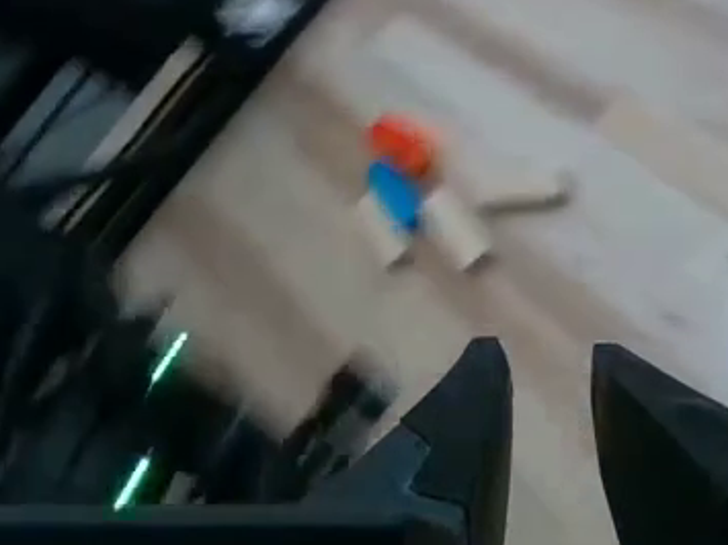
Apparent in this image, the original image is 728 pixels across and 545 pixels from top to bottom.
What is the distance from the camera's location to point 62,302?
35.7cm

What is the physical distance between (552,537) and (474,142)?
0.319 metres

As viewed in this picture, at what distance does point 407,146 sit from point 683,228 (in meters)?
0.247

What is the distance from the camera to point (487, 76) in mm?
580

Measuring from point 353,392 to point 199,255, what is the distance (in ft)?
1.085

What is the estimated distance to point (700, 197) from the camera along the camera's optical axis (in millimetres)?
427

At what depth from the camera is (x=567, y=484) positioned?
42.3 centimetres

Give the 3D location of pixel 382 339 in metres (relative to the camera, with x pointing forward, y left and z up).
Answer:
(0.552, -0.017, -0.054)

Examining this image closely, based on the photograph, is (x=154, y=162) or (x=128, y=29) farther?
(x=154, y=162)

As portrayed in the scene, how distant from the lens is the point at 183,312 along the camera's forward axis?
712 millimetres

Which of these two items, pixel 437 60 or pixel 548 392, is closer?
pixel 548 392

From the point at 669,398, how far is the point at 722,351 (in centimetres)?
36.5

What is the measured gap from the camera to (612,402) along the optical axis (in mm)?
94

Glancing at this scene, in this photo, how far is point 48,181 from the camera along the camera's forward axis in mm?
770

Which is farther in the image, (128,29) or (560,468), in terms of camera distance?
(128,29)

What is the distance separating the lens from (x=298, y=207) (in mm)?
667

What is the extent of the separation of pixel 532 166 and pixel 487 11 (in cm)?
18.3

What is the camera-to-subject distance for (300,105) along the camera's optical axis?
0.720m

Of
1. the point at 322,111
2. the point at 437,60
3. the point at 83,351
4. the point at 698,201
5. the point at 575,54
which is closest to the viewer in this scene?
the point at 83,351

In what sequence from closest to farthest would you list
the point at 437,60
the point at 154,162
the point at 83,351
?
the point at 83,351
the point at 437,60
the point at 154,162

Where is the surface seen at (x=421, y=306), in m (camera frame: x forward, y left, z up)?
(0.540, -0.048, -0.027)

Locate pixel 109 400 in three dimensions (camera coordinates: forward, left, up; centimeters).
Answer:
(35.9, 12.2, -6.3)

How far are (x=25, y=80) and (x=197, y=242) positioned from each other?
1.623ft
